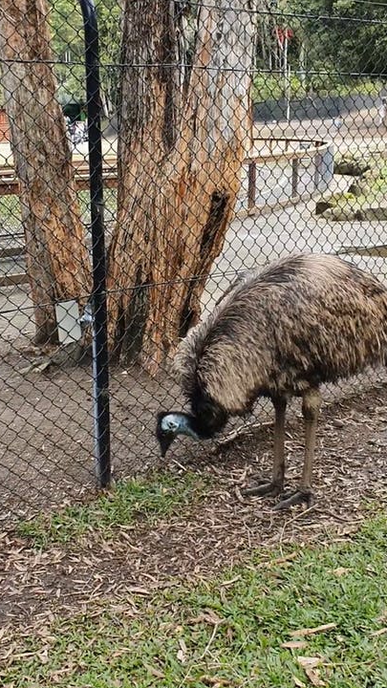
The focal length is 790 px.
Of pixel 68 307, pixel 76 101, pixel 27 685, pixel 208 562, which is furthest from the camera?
pixel 76 101

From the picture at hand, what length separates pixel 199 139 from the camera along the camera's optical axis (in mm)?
4600

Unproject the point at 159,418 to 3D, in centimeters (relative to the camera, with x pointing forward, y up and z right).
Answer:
(368, -34, -16)

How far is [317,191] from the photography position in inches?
545

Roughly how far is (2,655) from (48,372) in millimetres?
2834

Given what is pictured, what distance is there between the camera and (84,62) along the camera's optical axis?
3255 millimetres

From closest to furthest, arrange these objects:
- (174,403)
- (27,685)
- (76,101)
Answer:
1. (27,685)
2. (174,403)
3. (76,101)

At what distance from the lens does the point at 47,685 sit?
101 inches

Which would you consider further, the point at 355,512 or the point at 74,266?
the point at 74,266

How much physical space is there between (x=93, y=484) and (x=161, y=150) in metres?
2.15

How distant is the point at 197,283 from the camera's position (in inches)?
200

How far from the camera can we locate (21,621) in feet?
9.47

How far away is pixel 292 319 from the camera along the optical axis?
3438 millimetres

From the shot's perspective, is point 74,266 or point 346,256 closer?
point 74,266

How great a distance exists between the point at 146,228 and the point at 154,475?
1651 millimetres

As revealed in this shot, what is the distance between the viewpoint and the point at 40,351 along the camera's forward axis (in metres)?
5.64

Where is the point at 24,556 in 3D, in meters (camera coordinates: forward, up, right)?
(3.27, -0.88, -0.70)

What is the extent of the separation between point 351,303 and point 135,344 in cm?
200

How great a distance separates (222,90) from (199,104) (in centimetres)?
15

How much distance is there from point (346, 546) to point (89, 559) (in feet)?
3.53

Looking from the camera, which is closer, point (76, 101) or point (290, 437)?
point (290, 437)

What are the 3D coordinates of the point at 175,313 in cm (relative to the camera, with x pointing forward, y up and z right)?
(508, 19, -12)

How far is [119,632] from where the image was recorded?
282 centimetres
